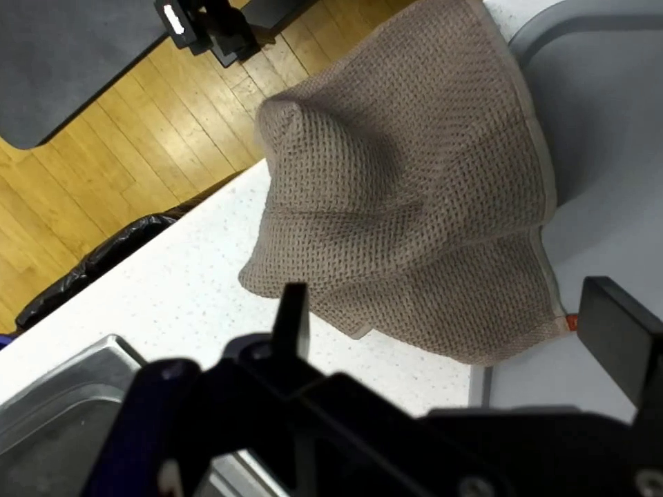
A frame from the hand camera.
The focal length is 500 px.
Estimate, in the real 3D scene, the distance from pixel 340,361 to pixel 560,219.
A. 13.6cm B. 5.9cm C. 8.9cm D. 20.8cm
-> D.
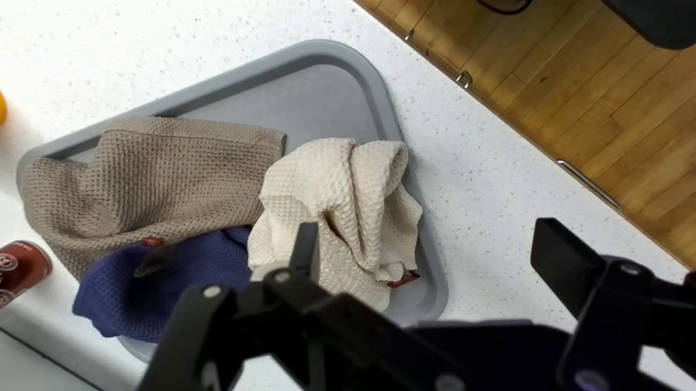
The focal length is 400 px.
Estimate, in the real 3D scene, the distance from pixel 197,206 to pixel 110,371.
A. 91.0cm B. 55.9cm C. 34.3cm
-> C.
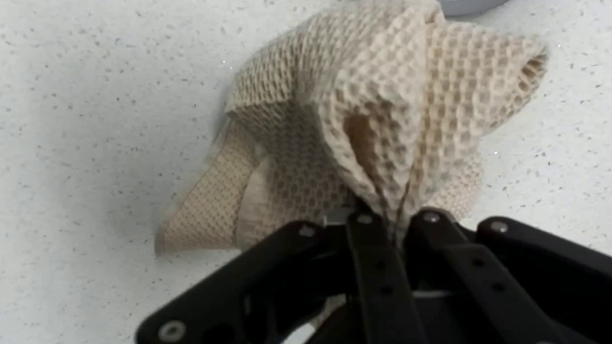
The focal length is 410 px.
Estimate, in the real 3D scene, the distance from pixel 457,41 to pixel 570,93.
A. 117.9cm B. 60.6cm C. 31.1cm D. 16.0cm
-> D.
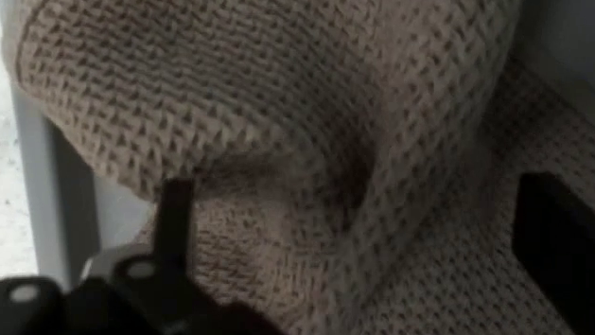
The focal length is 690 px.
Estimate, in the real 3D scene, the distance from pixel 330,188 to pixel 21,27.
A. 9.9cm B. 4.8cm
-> A.
